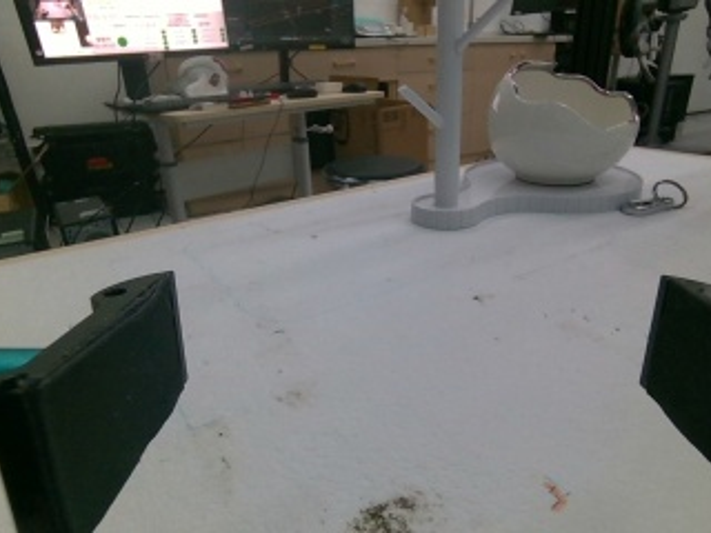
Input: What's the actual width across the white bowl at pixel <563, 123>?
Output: 12.0 centimetres
